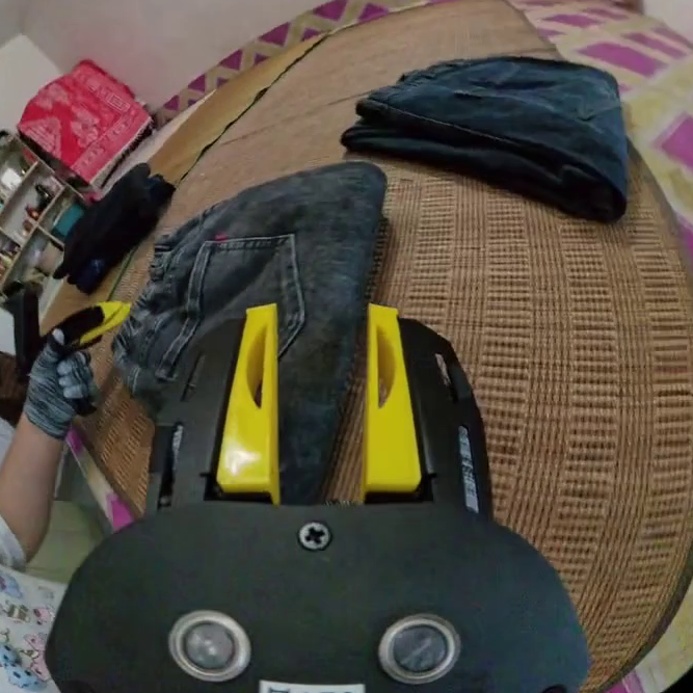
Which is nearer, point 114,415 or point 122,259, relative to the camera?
point 114,415

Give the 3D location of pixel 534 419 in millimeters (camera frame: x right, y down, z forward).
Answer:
(116, 47, 160)

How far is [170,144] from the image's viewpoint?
1.112 metres

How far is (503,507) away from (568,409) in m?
0.070

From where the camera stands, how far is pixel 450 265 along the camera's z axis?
22.7cm

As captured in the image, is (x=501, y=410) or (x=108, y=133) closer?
(x=501, y=410)

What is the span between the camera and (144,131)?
73.77 inches

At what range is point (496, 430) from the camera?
167 mm

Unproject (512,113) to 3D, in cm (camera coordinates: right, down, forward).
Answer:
(18.2, -23.3, 21.7)

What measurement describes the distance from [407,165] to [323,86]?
1.943ft

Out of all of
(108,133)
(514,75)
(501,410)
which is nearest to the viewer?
(501,410)

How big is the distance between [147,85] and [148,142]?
602 mm

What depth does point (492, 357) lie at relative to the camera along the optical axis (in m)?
0.185

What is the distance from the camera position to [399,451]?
7.1 cm

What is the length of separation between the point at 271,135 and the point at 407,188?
47.4 cm

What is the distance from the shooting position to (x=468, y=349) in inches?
7.62

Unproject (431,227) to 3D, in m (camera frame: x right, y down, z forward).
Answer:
(0.080, -0.108, 0.251)

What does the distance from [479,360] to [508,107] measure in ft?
0.903

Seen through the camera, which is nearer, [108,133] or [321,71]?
[321,71]

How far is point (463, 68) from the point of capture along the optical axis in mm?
293

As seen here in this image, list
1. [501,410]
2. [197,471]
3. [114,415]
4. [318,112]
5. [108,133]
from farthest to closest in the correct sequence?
[108,133] > [318,112] > [114,415] > [501,410] > [197,471]

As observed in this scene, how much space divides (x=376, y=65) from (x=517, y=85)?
536mm

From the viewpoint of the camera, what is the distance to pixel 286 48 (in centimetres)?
125.6
